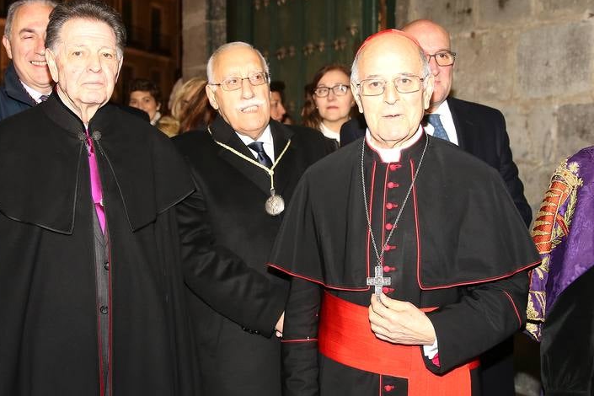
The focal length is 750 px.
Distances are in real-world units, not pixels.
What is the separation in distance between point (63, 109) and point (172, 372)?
1045 mm

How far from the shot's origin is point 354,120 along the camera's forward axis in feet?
12.9

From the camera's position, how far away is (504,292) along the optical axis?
238 centimetres

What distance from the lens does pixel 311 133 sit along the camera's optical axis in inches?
136

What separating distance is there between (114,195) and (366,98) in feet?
3.24

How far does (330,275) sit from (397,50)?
0.75 m

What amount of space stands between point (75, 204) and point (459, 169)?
4.37 ft

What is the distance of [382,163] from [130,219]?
926 mm

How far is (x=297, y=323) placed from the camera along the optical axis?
2500mm

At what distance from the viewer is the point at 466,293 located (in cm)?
246

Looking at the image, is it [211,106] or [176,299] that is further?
[211,106]

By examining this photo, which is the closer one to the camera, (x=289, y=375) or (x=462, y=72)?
(x=289, y=375)

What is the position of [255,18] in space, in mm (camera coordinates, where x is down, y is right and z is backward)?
(-1752, -403, -7344)

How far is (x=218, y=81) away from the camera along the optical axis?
3109 millimetres

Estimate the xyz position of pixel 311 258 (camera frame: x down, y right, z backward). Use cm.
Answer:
(20, 5, -252)

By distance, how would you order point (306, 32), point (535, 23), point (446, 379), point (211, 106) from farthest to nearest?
point (306, 32)
point (535, 23)
point (211, 106)
point (446, 379)

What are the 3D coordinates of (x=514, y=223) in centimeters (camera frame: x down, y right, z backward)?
(8, 69, -240)

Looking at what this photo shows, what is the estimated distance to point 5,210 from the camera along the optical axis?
2.58 meters

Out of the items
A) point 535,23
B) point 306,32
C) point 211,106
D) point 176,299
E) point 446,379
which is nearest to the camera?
point 446,379

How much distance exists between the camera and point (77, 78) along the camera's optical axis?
8.72ft

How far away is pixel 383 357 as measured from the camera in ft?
7.74

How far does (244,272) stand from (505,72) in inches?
129
